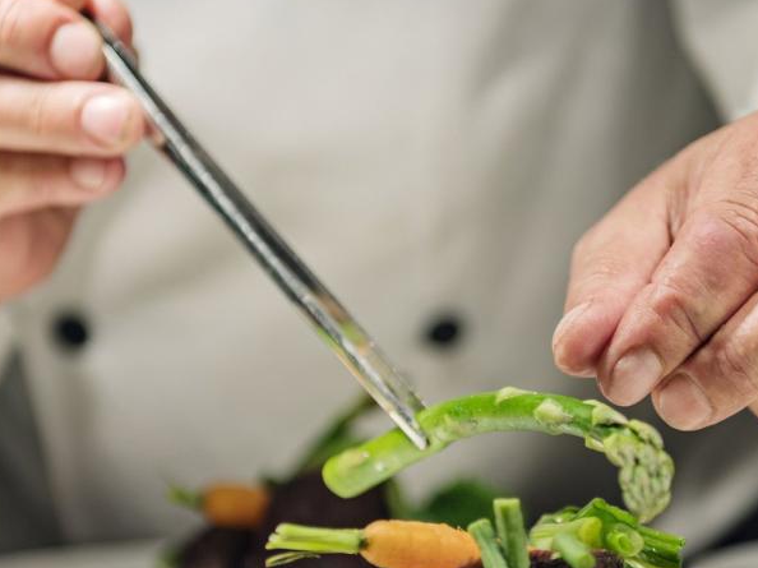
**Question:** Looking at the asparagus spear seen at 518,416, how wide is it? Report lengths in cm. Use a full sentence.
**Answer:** For the asparagus spear seen at 518,416, the width is 1.1 centimeters.

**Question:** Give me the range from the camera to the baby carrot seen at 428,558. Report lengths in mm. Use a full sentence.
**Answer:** The baby carrot seen at 428,558 is at a depth of 690 millimeters.

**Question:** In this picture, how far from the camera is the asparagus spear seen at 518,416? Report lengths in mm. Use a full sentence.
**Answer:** The camera is separated from the asparagus spear seen at 518,416 by 694 millimeters.

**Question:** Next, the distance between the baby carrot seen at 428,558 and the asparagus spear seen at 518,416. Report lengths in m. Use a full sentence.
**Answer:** The distance separating the baby carrot seen at 428,558 and the asparagus spear seen at 518,416 is roughly 0.048 meters.

